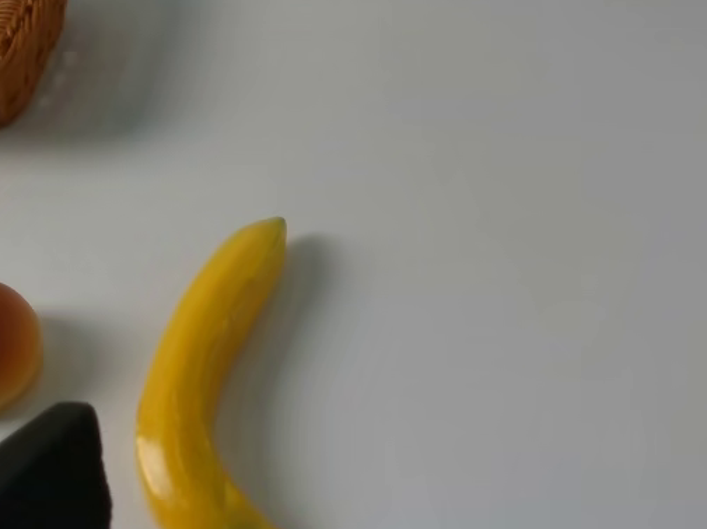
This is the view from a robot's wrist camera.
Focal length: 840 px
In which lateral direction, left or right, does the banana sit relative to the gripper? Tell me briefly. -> The banana? left.
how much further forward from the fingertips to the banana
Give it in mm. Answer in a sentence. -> That'd be 173 millimeters.
